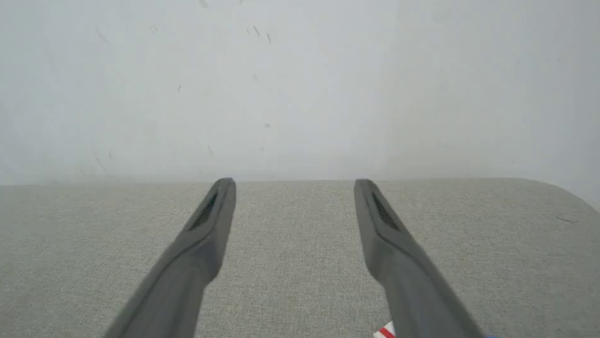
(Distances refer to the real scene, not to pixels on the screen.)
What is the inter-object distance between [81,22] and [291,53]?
38.1 cm

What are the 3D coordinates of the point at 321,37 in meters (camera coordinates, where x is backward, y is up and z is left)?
(-0.495, 0.214, -0.035)

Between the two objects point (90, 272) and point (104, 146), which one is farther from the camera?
point (104, 146)

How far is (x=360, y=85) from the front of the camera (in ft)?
1.75

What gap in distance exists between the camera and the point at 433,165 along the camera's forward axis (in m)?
0.60

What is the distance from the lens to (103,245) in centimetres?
36.0

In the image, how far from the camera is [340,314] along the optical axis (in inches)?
10.47

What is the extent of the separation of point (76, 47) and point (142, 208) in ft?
1.19

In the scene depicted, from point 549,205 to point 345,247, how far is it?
0.888 feet

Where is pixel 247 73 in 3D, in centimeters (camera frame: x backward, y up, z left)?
(-54.3, 16.8, 9.3)

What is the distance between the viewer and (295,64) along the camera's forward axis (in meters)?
0.52

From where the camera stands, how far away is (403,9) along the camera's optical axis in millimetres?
459

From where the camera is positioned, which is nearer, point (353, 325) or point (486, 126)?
point (353, 325)

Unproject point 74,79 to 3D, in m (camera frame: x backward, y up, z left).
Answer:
(-0.593, 0.176, 0.446)

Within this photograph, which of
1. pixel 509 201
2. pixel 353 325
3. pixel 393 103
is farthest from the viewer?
pixel 393 103

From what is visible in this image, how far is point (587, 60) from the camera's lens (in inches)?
18.44

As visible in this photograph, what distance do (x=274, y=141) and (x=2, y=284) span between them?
0.43m

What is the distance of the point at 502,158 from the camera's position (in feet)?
1.89

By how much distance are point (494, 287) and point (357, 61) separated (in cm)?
37.3

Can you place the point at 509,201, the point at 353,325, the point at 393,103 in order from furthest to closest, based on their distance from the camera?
the point at 393,103 → the point at 509,201 → the point at 353,325

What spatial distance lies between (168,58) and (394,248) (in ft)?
1.89

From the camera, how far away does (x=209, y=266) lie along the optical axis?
0.09 meters

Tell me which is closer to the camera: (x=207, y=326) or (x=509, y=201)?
(x=207, y=326)
